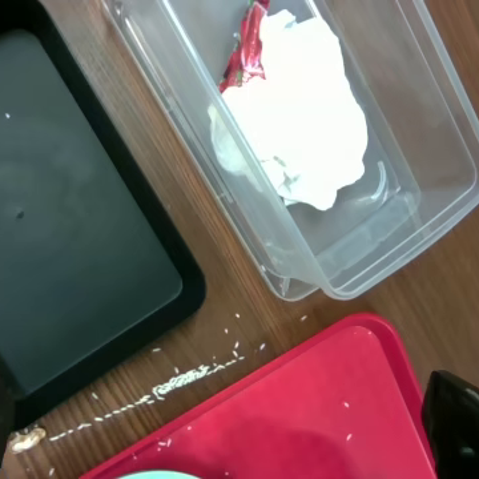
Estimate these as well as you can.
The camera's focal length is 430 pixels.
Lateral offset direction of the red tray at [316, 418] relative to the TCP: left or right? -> Right.
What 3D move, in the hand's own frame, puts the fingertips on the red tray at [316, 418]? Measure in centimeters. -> 9.3 cm to the right, then 25.6 cm down, then 21.9 cm forward.
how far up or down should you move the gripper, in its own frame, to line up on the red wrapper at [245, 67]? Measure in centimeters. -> 4.4 cm up.
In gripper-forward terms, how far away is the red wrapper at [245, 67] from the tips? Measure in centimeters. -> 31.7 cm.
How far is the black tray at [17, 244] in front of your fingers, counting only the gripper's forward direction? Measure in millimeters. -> 225 mm.
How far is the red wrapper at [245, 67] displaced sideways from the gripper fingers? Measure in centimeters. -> 2.4 cm to the right.
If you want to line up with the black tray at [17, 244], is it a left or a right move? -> Left.
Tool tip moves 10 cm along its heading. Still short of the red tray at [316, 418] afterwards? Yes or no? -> Yes.
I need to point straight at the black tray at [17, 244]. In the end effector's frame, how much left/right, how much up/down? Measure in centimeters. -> 15.3 cm to the left, then 7.6 cm down.
